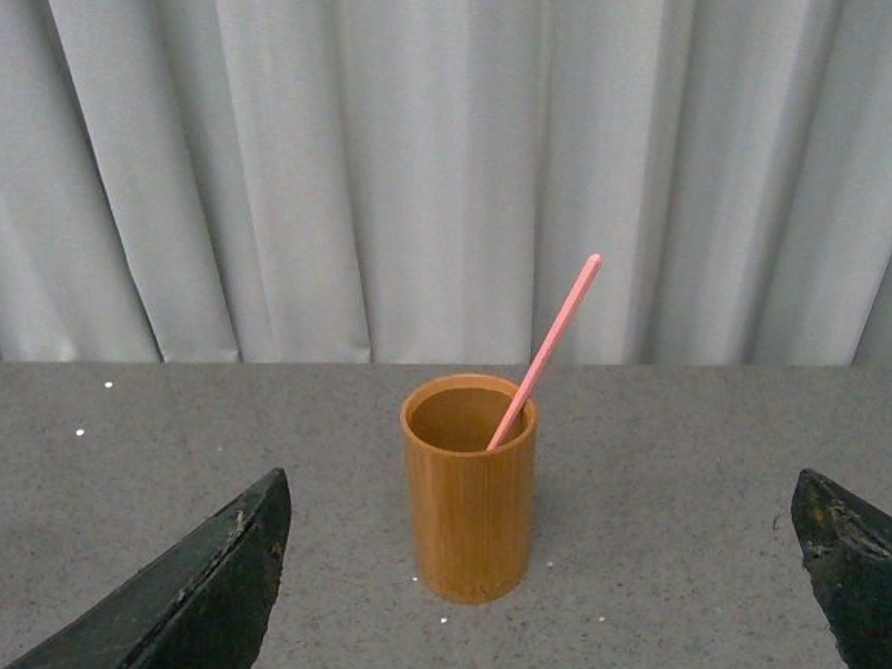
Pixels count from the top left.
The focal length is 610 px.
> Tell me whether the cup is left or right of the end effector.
left
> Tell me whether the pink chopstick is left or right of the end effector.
right
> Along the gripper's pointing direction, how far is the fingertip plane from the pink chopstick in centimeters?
25.4 cm
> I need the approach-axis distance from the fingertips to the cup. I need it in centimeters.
18.6 cm
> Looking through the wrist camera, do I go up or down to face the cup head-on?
down
